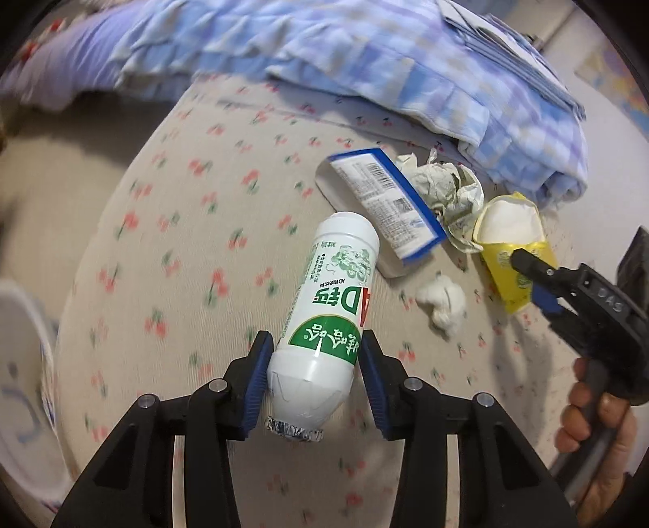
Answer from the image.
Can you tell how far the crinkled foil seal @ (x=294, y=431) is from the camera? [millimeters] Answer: 75 millimetres
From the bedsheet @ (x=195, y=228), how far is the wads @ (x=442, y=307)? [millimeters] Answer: 171 millimetres
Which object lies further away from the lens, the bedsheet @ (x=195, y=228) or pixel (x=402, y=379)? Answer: The bedsheet @ (x=195, y=228)
